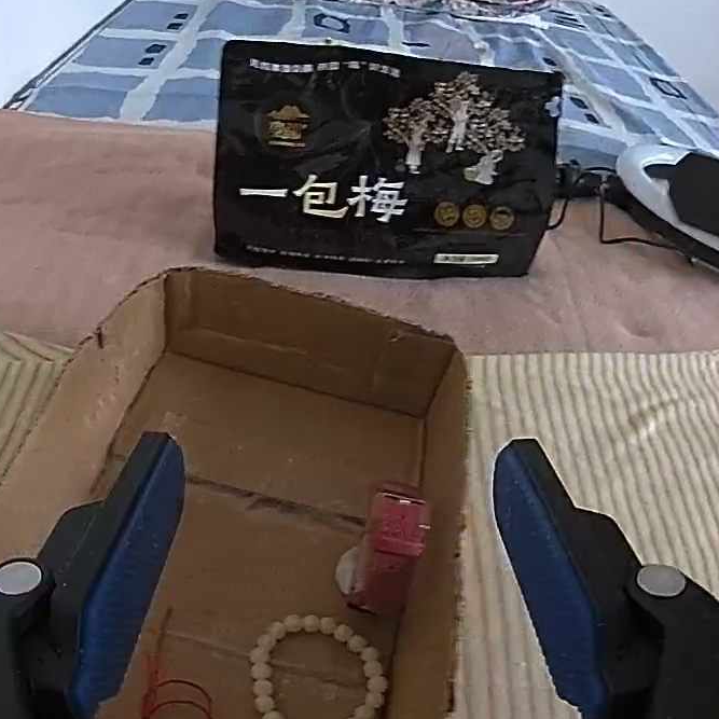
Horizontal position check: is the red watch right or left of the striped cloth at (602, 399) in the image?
left
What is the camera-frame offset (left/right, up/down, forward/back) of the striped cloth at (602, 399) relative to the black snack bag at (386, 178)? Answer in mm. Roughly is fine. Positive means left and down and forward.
(-134, 144, -54)
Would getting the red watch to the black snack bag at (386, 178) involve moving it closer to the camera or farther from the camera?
farther
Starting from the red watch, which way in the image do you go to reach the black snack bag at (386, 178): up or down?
up
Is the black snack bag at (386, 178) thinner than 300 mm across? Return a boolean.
true
